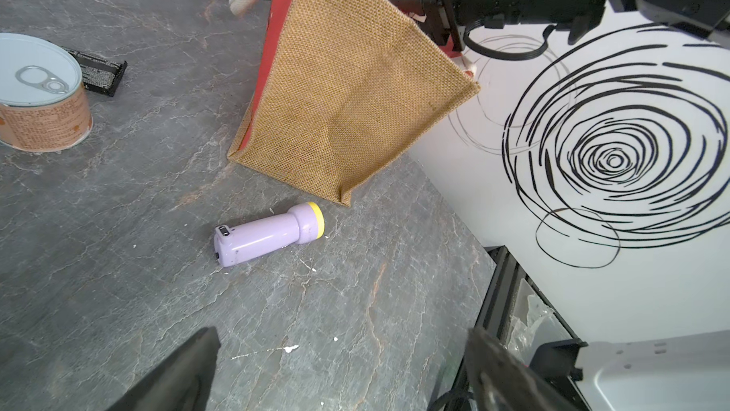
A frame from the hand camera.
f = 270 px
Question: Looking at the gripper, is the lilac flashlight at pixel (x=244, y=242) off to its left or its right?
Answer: From what I can see, left.

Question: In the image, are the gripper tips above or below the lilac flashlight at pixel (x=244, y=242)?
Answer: In the image, the gripper tips are below the lilac flashlight at pixel (x=244, y=242).

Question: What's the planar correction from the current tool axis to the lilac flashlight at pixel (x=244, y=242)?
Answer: To line the gripper up with the lilac flashlight at pixel (x=244, y=242) in its own frame, it should move 4.0 in left and 3.5 in down.

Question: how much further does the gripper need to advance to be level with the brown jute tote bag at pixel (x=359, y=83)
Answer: Roughly 9.5 in ahead of the tips.

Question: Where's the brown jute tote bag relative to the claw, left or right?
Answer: Right for the brown jute tote bag.

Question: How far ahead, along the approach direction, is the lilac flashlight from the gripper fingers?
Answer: Close to 6.4 in.

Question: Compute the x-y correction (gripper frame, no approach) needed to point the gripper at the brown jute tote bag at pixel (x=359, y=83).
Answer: It's 0.7 in right and 1.9 in up in the gripper's frame.

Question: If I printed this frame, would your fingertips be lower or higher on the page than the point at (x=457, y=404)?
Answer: In the frame, the fingertips appear higher than the point at (x=457, y=404).

